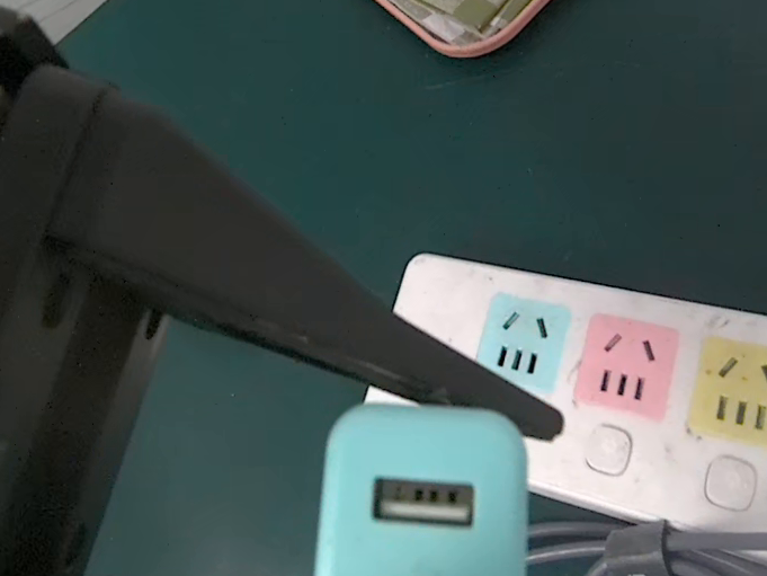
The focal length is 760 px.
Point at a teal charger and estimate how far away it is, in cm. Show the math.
Position in the image: (422, 470)
Opposite edges: (320, 528), (526, 547)
Apparent size = √((526 − 320)² + (547 − 528)²) = 207 px
Physical size ≈ 2.5 cm
Depth = focal length × physical size ÷ apparent size = 760 × 2.5 ÷ 207 = 9.2 cm
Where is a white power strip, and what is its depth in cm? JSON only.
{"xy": [738, 419], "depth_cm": 27.5}
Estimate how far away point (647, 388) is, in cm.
29.1
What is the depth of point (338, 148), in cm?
42.1
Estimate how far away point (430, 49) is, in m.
0.424
